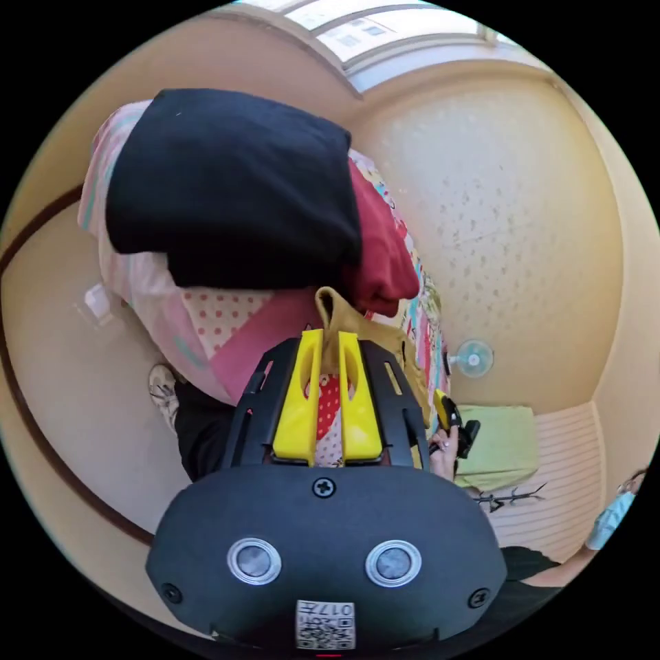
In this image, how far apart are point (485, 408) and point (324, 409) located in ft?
8.660

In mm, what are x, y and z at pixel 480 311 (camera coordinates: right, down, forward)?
(1334, -234, 1449)

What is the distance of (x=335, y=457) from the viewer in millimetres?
341

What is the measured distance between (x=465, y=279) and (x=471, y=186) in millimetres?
751

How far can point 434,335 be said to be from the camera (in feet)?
4.544

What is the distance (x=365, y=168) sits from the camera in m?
0.867

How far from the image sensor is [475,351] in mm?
1432

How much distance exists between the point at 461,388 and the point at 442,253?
1631 mm

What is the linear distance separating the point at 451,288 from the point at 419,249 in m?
0.434

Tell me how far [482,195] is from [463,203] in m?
0.173

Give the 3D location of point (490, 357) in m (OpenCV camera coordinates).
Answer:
(1.379, 0.177, 1.369)

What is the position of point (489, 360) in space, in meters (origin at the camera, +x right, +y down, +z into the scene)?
(1.376, 0.201, 1.373)

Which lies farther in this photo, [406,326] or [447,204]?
[447,204]

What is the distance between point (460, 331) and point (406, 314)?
1.208 metres

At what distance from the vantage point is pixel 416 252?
1.345m

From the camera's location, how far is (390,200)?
3.614 feet

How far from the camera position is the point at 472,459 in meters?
1.561

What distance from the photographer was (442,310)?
5.302 ft

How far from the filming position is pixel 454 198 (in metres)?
1.032
